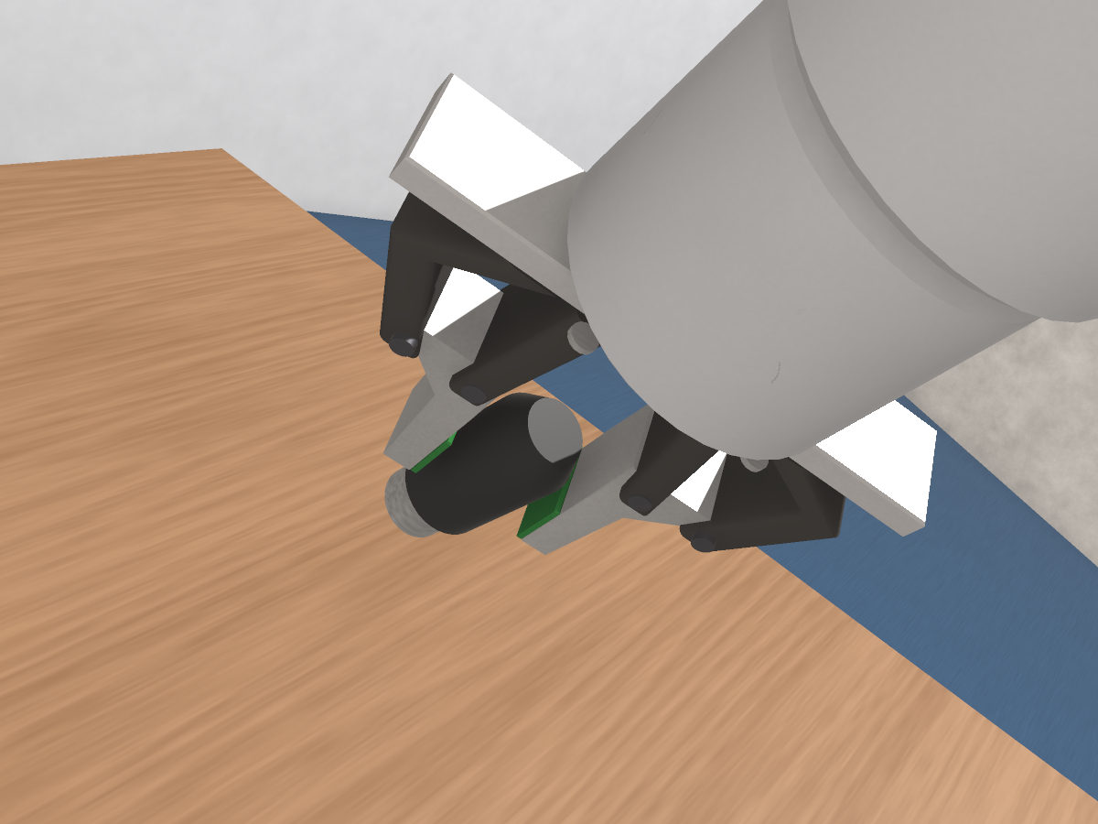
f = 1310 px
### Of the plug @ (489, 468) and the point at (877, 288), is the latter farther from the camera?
no

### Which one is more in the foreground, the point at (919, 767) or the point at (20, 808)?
point at (20, 808)

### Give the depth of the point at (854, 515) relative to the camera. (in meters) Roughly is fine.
2.40

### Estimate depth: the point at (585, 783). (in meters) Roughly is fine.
0.37

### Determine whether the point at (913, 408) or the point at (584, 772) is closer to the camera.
point at (584, 772)

